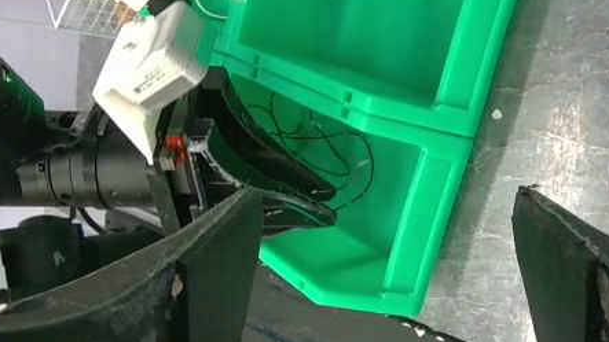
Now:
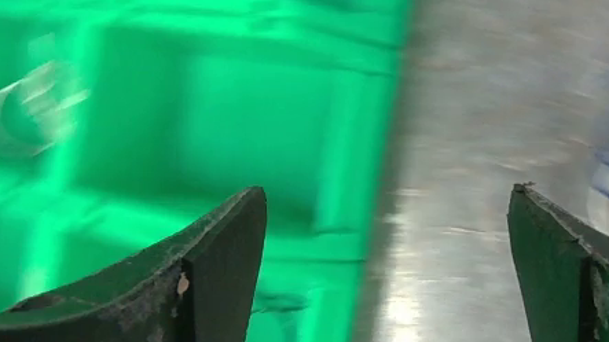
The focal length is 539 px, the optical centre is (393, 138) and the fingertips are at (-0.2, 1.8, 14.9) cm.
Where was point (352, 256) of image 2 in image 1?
[463, 131]
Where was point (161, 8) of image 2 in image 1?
out of view
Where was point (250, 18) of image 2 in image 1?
out of view
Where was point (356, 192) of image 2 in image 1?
[472, 73]
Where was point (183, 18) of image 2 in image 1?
out of view
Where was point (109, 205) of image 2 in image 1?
[260, 62]
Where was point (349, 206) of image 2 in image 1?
[464, 84]
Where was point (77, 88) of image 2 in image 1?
out of view
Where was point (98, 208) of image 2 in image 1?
[253, 63]
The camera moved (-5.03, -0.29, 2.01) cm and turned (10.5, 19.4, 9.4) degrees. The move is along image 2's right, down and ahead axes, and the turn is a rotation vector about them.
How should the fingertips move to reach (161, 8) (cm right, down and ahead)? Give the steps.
Match in image 1: out of view, so can't triangulate
Depth by eye ~ 29.7 cm
Right of the camera = (x - centre x) * depth / focal length = (161 - 393) * 29.7 / 539 = -12.8 cm
Down from the camera = (y - centre y) * depth / focal length = (8 - 138) * 29.7 / 539 = -7.2 cm
Offset = (right, down, depth) - fingertips = (-12.8, -7.2, 29.7) - (-0.2, 1.8, 14.9) = (-12.6, -9.0, 14.8) cm
Is that point where the fingertips would close? no
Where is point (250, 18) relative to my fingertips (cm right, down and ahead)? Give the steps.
Match in image 1: out of view, so can't triangulate
Depth by eye ~ 27.9 cm
Right of the camera = (x - centre x) * depth / focal length = (250 - 393) * 27.9 / 539 = -7.4 cm
Down from the camera = (y - centre y) * depth / focal length = (18 - 138) * 27.9 / 539 = -6.2 cm
Offset = (right, down, depth) - fingertips = (-7.4, -6.2, 27.9) - (-0.2, 1.8, 14.9) = (-7.2, -8.0, 13.0) cm
Is that point where the fingertips would close? no
